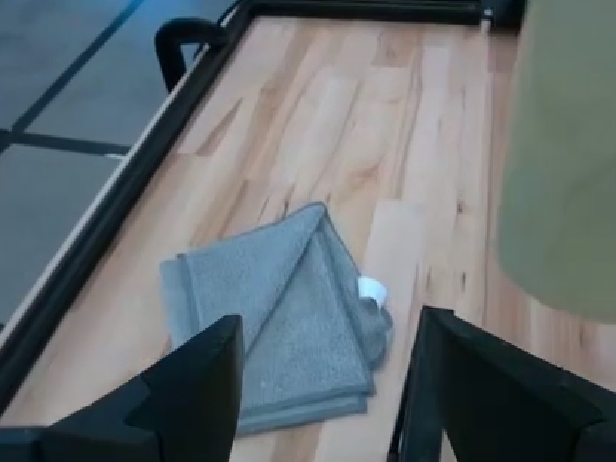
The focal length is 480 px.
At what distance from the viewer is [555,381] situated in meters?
0.071

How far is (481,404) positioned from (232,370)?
0.145ft

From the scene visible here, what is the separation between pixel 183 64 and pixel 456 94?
13.89 inches

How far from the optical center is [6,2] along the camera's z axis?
2756 millimetres

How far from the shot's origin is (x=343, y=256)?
0.398m

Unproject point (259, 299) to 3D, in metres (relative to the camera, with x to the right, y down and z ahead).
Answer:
(-0.038, 0.052, 0.365)

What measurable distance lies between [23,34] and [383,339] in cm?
287.0

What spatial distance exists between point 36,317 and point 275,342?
19.6cm

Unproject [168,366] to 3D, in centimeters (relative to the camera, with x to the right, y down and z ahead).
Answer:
(-2.3, 2.2, 7.6)

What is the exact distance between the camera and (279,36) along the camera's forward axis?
65.4cm

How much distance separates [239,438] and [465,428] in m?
0.262

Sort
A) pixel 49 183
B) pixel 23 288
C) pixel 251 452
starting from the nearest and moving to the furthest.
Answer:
pixel 251 452, pixel 23 288, pixel 49 183

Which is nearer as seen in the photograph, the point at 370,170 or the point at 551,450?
the point at 551,450

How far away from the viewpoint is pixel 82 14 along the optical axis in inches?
102.41

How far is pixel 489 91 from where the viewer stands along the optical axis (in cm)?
54.7

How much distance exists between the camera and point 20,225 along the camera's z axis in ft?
5.263

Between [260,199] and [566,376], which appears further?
[260,199]

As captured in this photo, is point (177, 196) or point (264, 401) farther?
point (177, 196)

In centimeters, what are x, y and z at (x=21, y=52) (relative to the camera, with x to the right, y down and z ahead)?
(-144.3, -89.7, 237.4)

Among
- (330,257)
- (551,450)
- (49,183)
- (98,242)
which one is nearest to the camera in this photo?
(551,450)

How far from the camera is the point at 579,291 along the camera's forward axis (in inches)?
6.71

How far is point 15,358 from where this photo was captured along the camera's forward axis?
351 mm

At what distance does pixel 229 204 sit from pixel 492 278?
0.789 feet
